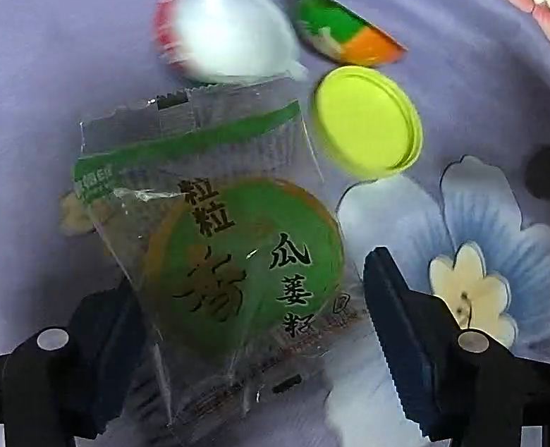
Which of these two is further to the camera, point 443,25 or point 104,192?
point 443,25

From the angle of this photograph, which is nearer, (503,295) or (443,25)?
(503,295)

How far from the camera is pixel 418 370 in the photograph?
0.078m

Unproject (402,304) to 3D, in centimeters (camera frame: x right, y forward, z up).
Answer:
(2.9, 9.4, -1.9)

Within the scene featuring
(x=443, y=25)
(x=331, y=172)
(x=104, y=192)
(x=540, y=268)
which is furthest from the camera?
(x=443, y=25)

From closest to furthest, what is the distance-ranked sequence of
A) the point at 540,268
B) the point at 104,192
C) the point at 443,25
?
the point at 104,192 → the point at 540,268 → the point at 443,25

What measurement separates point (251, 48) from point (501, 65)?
0.607 ft

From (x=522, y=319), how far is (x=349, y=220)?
11.3 centimetres

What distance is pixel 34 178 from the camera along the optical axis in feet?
0.463

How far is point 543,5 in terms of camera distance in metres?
0.295

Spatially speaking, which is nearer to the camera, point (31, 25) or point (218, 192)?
point (218, 192)

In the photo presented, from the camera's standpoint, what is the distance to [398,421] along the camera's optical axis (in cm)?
15.9

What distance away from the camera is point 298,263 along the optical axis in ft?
0.353

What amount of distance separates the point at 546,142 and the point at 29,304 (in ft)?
0.959

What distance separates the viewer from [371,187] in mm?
187

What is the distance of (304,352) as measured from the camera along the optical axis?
11.2 centimetres

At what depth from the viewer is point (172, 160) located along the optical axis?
10.8 cm

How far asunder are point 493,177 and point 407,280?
0.086 meters

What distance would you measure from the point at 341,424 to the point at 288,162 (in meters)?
0.102

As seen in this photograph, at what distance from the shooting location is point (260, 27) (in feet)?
0.564

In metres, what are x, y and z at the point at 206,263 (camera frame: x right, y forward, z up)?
(-0.016, 0.101, -0.010)

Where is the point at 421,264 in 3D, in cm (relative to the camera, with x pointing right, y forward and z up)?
(6.5, 18.6, -2.0)

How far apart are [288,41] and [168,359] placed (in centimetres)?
13.7
